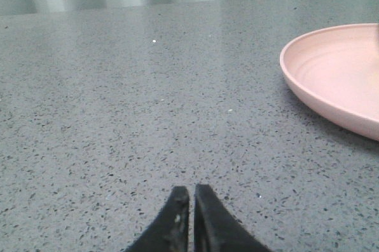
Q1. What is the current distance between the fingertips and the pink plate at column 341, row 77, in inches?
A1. 9.1 in.

